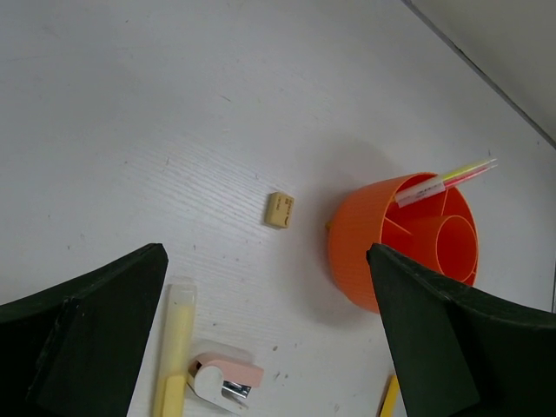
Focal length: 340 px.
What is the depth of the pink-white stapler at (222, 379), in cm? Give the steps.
Physical span ≈ 5.8 cm
Endpoints: (190, 364), (249, 391)
Span in the image = √((249 − 190)² + (391 − 364)²) = 65 px
Depth = focal length × physical span ÷ span in the image = 340 × 5.8 ÷ 65 = 30.3 cm
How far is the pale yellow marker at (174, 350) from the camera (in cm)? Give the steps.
Physical span ≈ 2.2 cm
Endpoints: (162, 349), (189, 352)
Span in the image = √((189 − 162)² + (352 − 349)²) = 27 px
Depth = focal length × physical span ÷ span in the image = 340 × 2.2 ÷ 27 = 27.7 cm
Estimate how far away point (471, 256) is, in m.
0.317
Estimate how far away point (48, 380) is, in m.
0.076
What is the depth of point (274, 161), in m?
0.354
